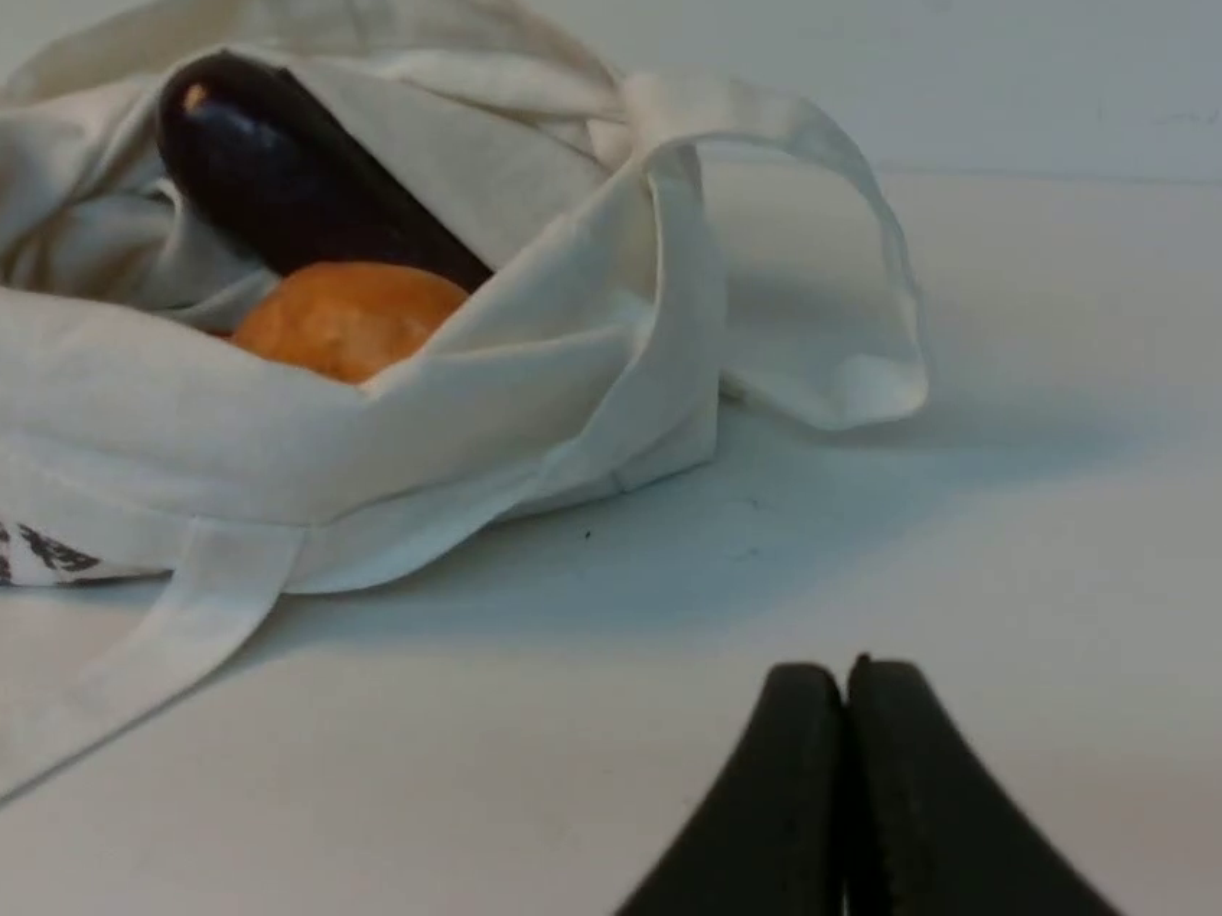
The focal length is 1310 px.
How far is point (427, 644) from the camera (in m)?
0.330
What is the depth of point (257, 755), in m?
0.300
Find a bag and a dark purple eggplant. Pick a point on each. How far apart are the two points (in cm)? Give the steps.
Bag: at (98, 449), depth ≈ 28.2 cm
Dark purple eggplant: at (277, 178), depth ≈ 33.9 cm
Gap across the image ≈ 7.1 cm
Depth gap = 33.9 - 28.2 = 5.7 cm
Straight-line distance = √(gap across the image² + depth gap²) = √(7.1² + 5.7²) = 9.1 cm
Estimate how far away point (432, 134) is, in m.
0.360
